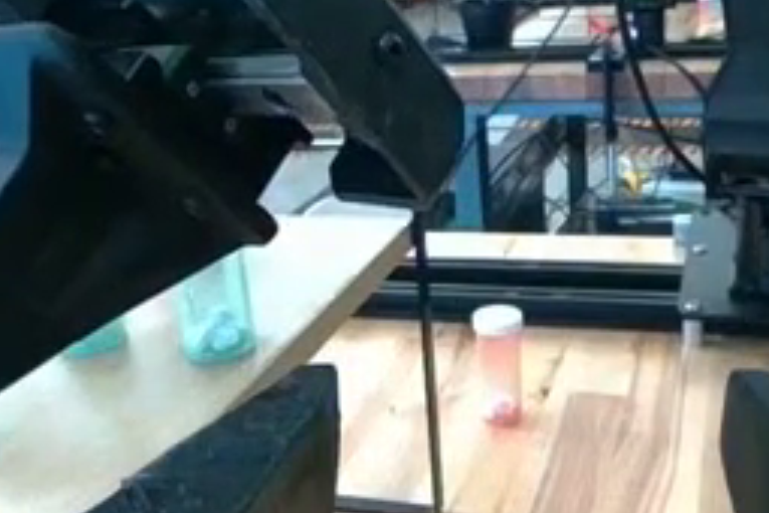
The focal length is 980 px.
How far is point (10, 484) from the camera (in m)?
0.231
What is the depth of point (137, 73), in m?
0.192
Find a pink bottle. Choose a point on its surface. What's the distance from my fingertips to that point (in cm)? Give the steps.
Where the fingertips would meet: pixel (552, 417), depth ~ 11.0 cm
Pink bottle: pixel (499, 318), depth ~ 52.4 cm
Forward = object depth - fingertip depth = 52.4 - 11.0 = 41.4 cm
Right of the fingertips ~ 1.0 cm
Down from the fingertips ~ 1.9 cm
Straight-line distance = sqrt(forward**2 + right**2 + down**2) = sqrt(41.4**2 + 1.0**2 + 1.9**2) = 41.5 cm
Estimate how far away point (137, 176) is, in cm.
20.4
